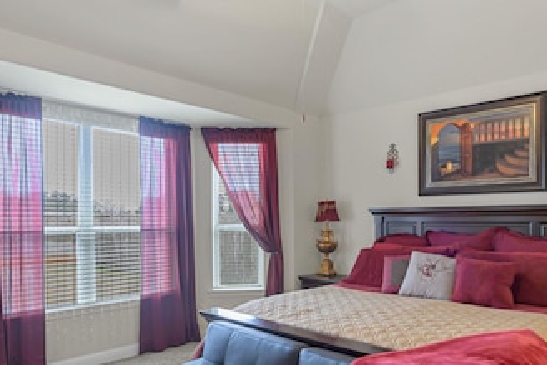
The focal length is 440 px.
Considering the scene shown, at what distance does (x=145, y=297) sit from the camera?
4367 millimetres

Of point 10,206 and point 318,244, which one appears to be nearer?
point 10,206

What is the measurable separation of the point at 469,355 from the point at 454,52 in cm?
297

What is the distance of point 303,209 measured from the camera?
199 inches

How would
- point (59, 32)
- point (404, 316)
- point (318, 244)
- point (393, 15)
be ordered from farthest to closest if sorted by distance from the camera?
point (318, 244)
point (393, 15)
point (59, 32)
point (404, 316)

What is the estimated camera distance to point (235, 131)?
195 inches

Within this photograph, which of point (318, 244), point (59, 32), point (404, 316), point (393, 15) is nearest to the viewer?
point (404, 316)

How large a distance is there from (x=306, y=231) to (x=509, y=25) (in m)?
2.84

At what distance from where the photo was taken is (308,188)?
5155mm

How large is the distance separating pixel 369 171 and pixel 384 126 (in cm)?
51

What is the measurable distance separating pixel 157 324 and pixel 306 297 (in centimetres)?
198

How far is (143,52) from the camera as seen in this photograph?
3677 millimetres

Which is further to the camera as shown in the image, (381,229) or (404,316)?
(381,229)

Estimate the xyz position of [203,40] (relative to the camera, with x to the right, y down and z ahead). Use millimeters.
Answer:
(-575, -1177, 3812)

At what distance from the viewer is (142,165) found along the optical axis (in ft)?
14.8

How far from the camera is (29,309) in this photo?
12.0ft

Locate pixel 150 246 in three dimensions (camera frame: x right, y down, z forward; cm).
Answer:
(-124, 67, 446)

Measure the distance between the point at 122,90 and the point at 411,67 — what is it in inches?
104

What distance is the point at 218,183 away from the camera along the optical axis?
5052mm

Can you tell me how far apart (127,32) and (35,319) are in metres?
2.47

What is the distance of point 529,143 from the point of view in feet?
12.0

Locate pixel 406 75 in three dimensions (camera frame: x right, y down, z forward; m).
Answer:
(1.32, -1.04, 4.34)

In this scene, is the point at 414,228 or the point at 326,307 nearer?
the point at 326,307
